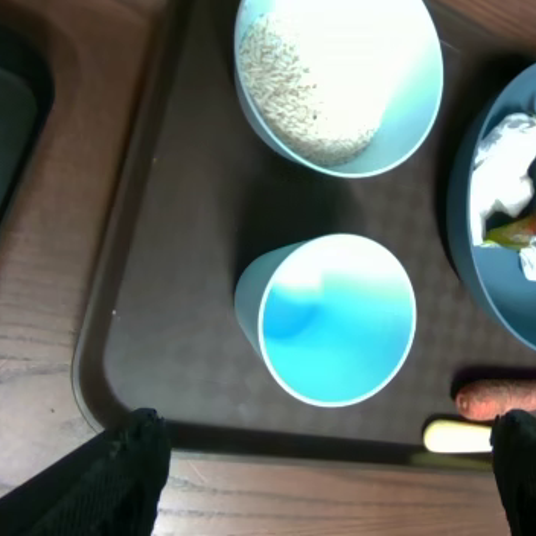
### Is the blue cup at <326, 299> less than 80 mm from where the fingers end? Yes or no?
No.

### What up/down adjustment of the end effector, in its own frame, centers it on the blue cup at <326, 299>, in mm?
Down: 76 mm.

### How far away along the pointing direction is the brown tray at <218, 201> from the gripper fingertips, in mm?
192 mm.

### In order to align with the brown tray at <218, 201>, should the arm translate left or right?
Left.

